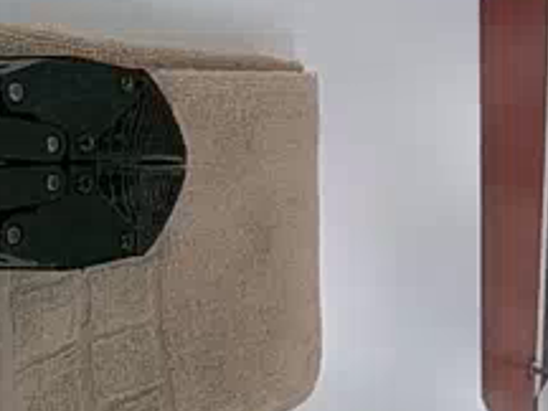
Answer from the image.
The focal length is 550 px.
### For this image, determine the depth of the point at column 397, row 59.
About 39.2 centimetres from the camera.

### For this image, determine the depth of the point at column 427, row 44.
About 41.5 centimetres from the camera.

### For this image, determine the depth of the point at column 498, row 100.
About 249.6 centimetres from the camera.

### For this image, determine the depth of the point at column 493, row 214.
About 267.5 centimetres from the camera.

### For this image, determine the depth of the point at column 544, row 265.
About 319.7 centimetres from the camera.

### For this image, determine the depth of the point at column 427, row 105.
About 43.1 centimetres from the camera.

